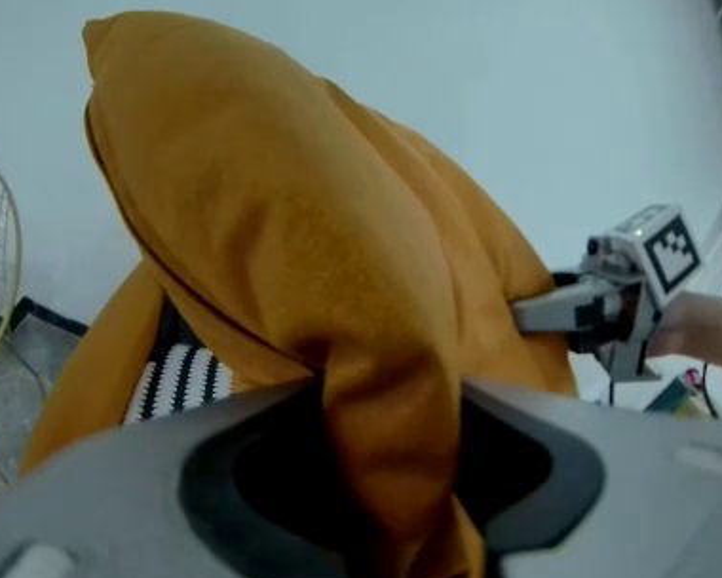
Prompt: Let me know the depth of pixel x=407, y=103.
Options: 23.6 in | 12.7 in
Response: 23.6 in

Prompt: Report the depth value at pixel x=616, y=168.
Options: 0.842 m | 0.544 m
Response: 0.842 m

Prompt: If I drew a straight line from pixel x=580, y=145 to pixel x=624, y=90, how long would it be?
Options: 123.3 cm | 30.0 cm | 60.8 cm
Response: 30.0 cm

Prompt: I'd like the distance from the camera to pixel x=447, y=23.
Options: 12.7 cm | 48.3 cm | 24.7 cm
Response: 48.3 cm

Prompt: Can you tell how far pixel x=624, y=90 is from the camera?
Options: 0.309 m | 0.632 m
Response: 0.632 m

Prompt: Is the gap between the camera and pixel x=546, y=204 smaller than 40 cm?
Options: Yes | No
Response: No

